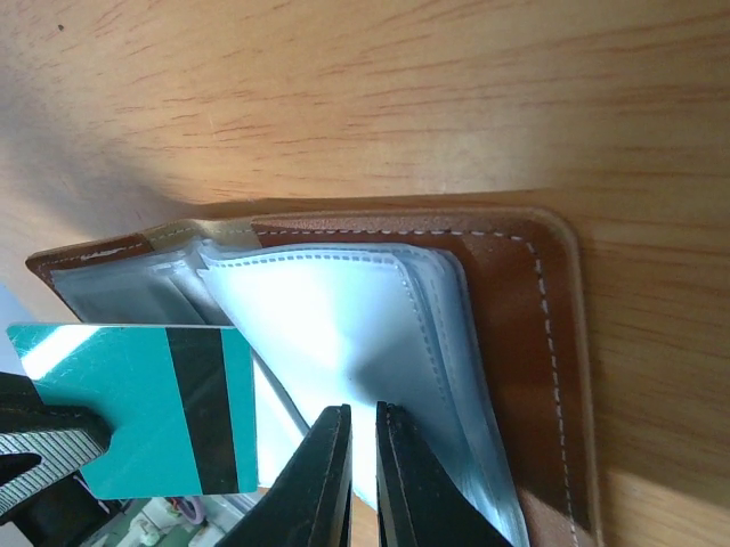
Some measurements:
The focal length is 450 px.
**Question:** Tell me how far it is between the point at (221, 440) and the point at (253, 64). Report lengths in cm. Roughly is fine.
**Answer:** 11 centimeters

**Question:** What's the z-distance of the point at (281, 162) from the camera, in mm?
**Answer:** 76 millimeters

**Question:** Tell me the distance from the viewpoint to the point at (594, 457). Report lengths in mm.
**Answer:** 74 millimeters

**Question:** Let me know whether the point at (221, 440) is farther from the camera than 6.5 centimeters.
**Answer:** yes

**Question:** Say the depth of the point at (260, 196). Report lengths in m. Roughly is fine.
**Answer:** 0.09 meters

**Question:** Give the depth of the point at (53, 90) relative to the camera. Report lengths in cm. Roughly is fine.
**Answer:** 12 centimeters

